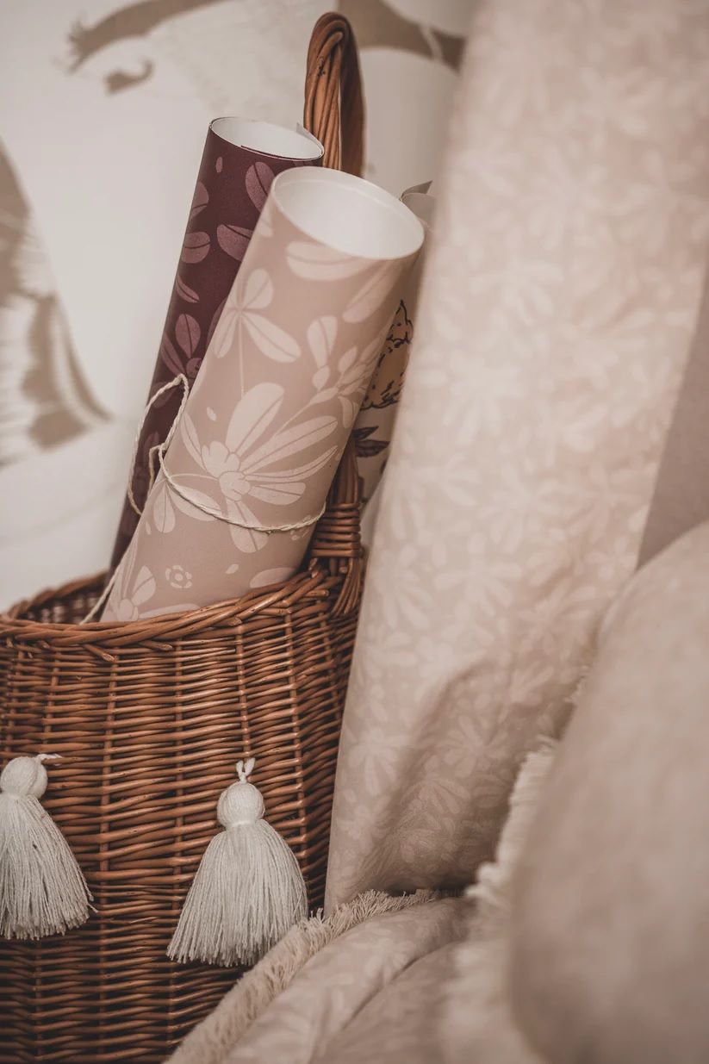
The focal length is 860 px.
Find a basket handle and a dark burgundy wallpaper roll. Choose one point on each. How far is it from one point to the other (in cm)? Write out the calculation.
Basket handle: at (342, 152), depth ≈ 58.7 cm
Dark burgundy wallpaper roll: at (207, 272), depth ≈ 53.6 cm
Difference across the image ≈ 12.8 cm
Depth difference = 58.7 − 53.6 = 5.1 cm
Total distance = √(difference across the image² + depth difference²) = √(12.8² + 5.1²) = 13.8 cm
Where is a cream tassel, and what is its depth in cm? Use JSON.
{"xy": [239, 886], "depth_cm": 47.4}
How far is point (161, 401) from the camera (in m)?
0.572
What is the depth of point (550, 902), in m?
0.295
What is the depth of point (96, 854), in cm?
49.4
